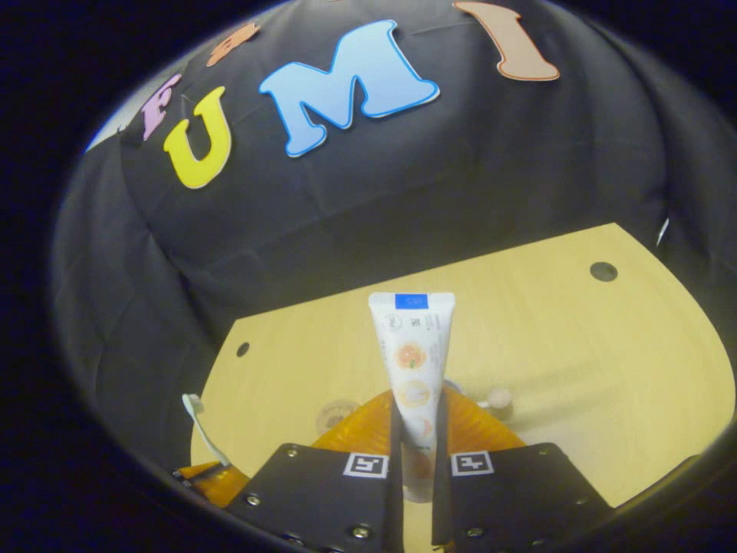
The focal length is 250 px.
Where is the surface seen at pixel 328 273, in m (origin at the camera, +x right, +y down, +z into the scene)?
(-0.113, -0.011, 0.704)

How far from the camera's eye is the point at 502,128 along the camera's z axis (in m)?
0.367

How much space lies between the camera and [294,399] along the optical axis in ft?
1.188

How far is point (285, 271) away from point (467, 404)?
0.708m

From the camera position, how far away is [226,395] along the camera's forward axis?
418 mm

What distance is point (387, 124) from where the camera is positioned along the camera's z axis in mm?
427

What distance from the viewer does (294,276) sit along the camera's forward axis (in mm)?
743

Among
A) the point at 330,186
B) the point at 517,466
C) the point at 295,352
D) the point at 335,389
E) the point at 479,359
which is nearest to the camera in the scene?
the point at 517,466

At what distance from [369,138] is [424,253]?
325 millimetres

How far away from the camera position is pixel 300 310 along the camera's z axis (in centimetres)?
59.3

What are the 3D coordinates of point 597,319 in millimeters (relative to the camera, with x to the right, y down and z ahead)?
(330, 63, 251)

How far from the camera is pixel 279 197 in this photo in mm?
596

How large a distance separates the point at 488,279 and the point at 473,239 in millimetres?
148

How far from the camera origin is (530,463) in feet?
0.157

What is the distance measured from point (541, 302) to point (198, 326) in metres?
1.207

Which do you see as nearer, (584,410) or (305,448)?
(305,448)

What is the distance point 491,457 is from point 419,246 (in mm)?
554

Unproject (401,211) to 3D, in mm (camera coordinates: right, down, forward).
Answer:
(68, -165, 543)

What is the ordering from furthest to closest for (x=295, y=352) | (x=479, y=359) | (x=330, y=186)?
1. (x=330, y=186)
2. (x=295, y=352)
3. (x=479, y=359)

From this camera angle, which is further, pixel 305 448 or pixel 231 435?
pixel 231 435

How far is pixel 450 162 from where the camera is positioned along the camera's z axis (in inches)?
17.57

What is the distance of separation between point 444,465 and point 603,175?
0.663m

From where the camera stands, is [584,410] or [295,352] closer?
[584,410]
